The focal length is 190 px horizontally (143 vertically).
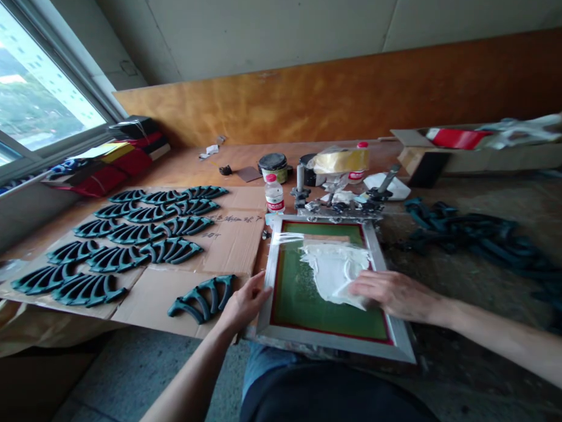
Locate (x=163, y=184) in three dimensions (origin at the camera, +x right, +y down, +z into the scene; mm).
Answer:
(-658, -193, 953)

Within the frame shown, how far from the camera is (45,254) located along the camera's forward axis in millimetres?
621

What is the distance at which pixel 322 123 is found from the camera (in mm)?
1119

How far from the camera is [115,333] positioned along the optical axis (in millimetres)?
1063

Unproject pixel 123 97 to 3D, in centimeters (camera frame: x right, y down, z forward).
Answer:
(-100.4, -95.9, 101.2)

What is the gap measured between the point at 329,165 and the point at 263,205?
16.63 inches

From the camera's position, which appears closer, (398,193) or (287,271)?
(287,271)

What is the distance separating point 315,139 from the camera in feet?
4.030

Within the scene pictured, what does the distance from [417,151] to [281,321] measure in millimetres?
958

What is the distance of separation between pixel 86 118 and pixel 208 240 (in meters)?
1.842

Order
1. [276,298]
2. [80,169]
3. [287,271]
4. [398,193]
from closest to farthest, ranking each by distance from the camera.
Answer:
[276,298] < [287,271] < [398,193] < [80,169]

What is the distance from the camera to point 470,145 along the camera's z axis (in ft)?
2.343

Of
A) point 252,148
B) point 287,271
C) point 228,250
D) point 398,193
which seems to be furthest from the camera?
point 252,148

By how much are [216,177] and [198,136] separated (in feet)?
1.945

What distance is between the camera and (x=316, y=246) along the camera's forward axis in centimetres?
49.8

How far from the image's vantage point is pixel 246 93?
3.132 ft

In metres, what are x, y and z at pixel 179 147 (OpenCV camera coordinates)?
(-0.797, -0.658, 1.341)

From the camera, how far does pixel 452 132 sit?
0.724 meters

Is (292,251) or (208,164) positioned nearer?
(292,251)

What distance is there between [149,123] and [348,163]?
141.7 centimetres

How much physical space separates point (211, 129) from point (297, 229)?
1.144 m

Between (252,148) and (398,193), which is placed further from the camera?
(252,148)

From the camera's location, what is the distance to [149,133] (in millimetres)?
1135
